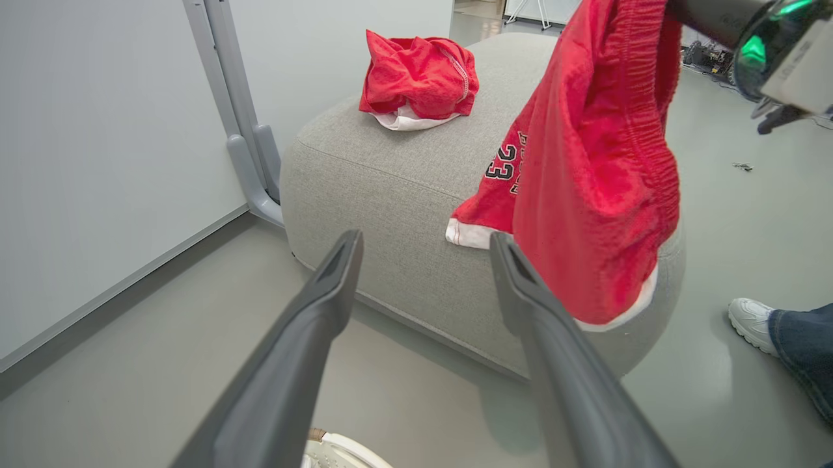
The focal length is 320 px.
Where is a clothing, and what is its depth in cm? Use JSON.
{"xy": [420, 80], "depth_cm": 40.2}
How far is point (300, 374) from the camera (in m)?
0.062
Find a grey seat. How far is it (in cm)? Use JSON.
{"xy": [374, 179], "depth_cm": 39.7}
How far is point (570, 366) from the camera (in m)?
0.061
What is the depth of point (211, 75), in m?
0.561
